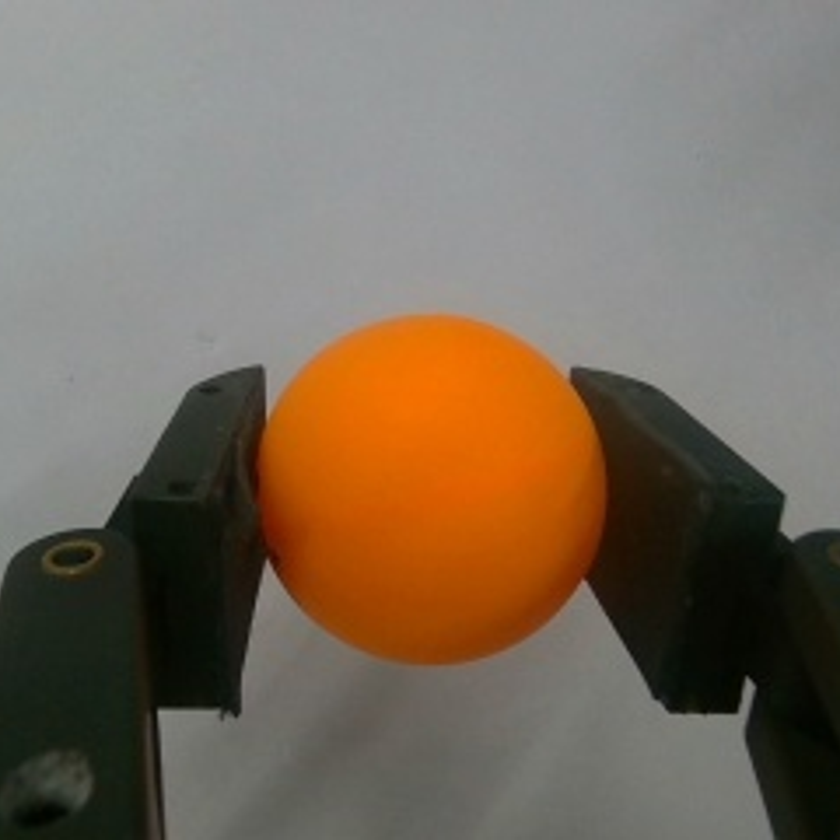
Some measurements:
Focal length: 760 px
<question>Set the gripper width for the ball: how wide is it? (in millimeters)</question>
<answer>Around 40 millimeters, I'd say.</answer>
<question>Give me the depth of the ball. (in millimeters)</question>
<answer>Roughly 82 millimeters from the viewpoint.</answer>
